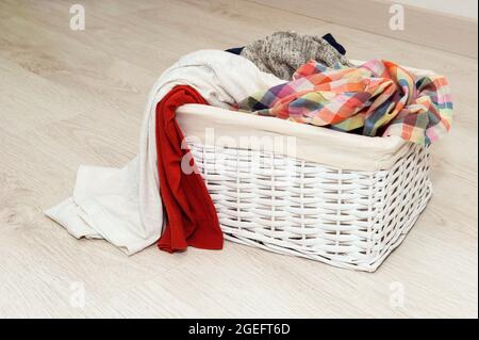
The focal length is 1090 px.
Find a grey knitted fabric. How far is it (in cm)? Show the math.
Location: (291, 53)
Edge pixels: (240, 54), (345, 57)
Apparent size = sqrt((345 - 240)^2 + (57 - 54)^2) = 105 px
Real size: about 19.6 cm
Distance = focal length * real size / apparent size = 1090 * 19.6 / 105 = 203.5 cm
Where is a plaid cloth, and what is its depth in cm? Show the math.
Location: (361, 100)
Edge pixels: (246, 98), (450, 107)
Apparent size = sqrt((450 - 246)^2 + (107 - 98)^2) = 204 px
Real size: about 34.3 cm
Distance = focal length * real size / apparent size = 1090 * 34.3 / 204 = 183.3 cm
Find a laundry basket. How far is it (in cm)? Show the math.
Location: (309, 185)
Edge pixels: (192, 154), (417, 215)
Apparent size = sqrt((417 - 192)^2 + (215 - 154)^2) = 233 px
Real size: about 39.8 cm
Distance = focal length * real size / apparent size = 1090 * 39.8 / 233 = 186.2 cm
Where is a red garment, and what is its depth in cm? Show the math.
Location: (180, 183)
Edge pixels: (169, 92), (193, 245)
Apparent size = sqrt((193 - 169)^2 + (245 - 92)^2) = 155 px
Real size: about 27.3 cm
Distance = focal length * real size / apparent size = 1090 * 27.3 / 155 = 192.0 cm
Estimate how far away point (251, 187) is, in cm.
187.4
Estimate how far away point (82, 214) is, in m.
2.005
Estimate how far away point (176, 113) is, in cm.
188.6
